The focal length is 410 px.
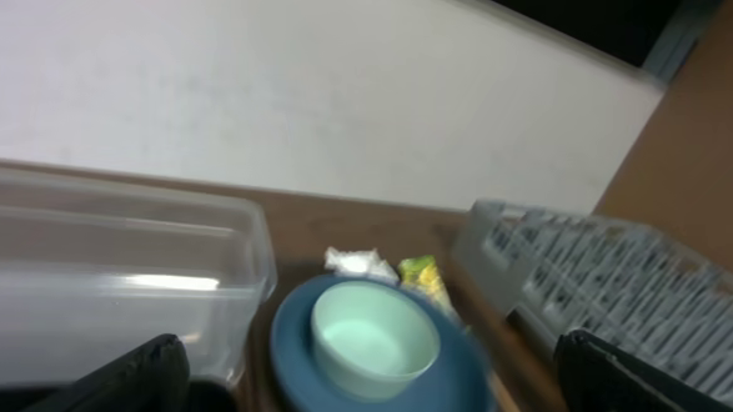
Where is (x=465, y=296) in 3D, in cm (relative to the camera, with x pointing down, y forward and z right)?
(12.9, 57.3, 14.0)

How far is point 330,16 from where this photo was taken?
0.563 m

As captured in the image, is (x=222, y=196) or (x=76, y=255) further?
(x=222, y=196)

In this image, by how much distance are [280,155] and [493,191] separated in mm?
477

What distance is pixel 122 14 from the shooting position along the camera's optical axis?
0.470m

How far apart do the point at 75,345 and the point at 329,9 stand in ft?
1.595

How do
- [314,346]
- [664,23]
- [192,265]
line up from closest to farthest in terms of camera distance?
1. [314,346]
2. [192,265]
3. [664,23]

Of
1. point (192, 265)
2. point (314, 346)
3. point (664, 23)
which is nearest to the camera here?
point (314, 346)

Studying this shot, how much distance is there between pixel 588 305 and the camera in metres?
0.453

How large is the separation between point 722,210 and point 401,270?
719 millimetres

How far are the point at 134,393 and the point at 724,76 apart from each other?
1130 mm

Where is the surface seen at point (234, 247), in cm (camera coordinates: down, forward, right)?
(4.1, 39.4, -12.8)

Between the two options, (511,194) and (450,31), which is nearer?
(450,31)

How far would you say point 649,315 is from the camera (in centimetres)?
71.2

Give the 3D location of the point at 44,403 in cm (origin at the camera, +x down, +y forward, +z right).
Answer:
(3.0, 6.1, -4.9)

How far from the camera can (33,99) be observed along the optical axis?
18.82 inches

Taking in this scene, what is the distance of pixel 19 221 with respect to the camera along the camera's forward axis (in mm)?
331

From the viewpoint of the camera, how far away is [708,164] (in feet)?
2.719

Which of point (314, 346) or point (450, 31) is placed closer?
point (314, 346)

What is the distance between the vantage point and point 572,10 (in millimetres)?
756

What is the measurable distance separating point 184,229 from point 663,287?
33.64 inches

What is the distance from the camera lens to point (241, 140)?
1.969 feet

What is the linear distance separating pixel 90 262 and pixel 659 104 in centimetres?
113.0
